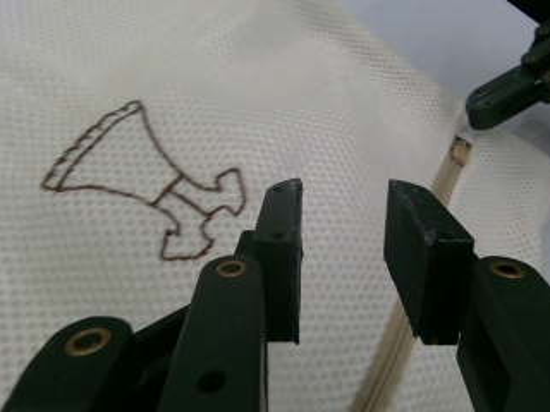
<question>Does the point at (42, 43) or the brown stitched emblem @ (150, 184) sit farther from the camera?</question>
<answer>It would be the point at (42, 43).</answer>
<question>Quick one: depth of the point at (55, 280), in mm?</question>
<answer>Looks like 150 millimetres.</answer>
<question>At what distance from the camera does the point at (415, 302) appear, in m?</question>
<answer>It's roughly 0.082 metres from the lens.</answer>
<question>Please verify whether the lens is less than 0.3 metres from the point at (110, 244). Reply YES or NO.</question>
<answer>YES</answer>
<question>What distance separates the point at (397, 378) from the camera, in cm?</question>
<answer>15.8 centimetres or so.</answer>
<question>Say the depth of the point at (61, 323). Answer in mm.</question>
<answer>It's about 138 millimetres away.</answer>
